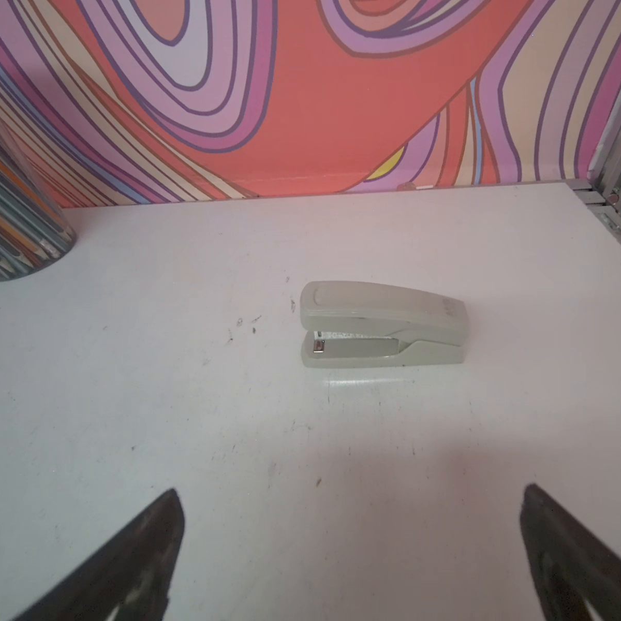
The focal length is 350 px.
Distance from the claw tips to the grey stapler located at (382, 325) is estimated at 127 mm.
